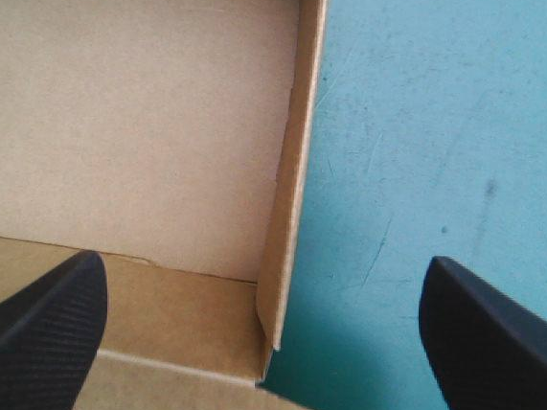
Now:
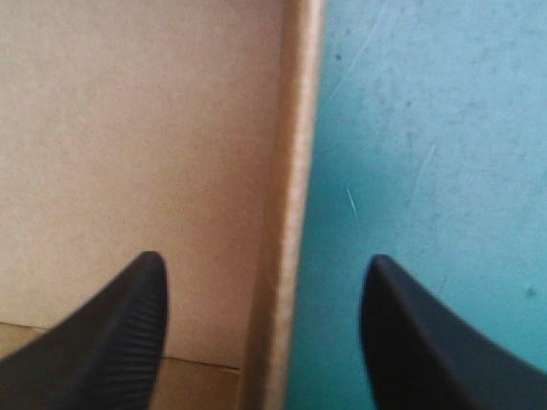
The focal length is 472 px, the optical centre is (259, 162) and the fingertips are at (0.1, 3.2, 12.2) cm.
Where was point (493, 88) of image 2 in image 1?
[414, 101]
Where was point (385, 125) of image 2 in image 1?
[352, 120]
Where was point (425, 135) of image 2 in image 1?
[376, 127]
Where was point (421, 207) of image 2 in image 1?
[374, 173]
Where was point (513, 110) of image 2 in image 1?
[426, 114]
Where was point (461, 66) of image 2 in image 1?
[395, 87]
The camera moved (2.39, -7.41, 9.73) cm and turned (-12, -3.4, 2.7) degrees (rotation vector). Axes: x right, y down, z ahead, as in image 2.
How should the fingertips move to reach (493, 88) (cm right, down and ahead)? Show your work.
In image 1: (414, 101)
Lens distortion: small
Corrected for the turn = (414, 101) rotated by (12, 3.4, -2.7) degrees = (449, -15)
Parallax in y = -15 − 88 = -103 px
Pixels from centre = -15 − 162 = -177 px
Depth = (focal length × move down − pixels from centre × move ahead) / parallax = (472 × (-7.41) − (-177) × 9.73) / (-103) = (-3497.52 − (-1722.21)) / (-103) = -1775.31 / (-103) = 17.2 cm
Right of the camera = (x − centre x) × depth / focal length = (493 − 259) × 17.2 / 472 = 8.5 cm
Down from the camera = (y − centre y) × depth / focal length = (88 − 162) × 17.2 / 472 = -2.7 cm
From the fingertips = (right, down, depth) − fingertips = (8.5, -2.7, 17.2) − (0.1, 3.2, 12.2) = (8.4, -5.9, 5.0) cm
Between the fingers? no
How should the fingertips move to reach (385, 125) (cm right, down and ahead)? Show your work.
In image 1: (352, 120)
Lens distortion: small
Corrected for the turn = (352, 120) rotated by (12, 3.4, -2.7) degrees = (382, 10)
Parallax in y = 10 − 125 = -115 px
Pixels from centre = 10 − 162 = -152 px
Depth = (focal length × move down − pixels from centre × move ahead) / parallax = (472 × (-7.41) − (-152) × 9.73) / (-115) = (-3497.52 − (-1478.96)) / (-115) = -2018.56 / (-115) = 17.6 cm
Right of the camera = (x − centre x) × depth / focal length = (385 − 259) × 17.6 / 472 = 4.7 cm
Down from the camera = (y − centre y) × depth / focal length = (125 − 162) × 17.6 / 472 = -1.4 cm
From the fingertips = (right, down, depth) − fingertips = (4.7, -1.4, 17.6) − (0.1, 3.2, 12.2) = (4.6, -4.6, 5.4) cm
Between the fingers? no
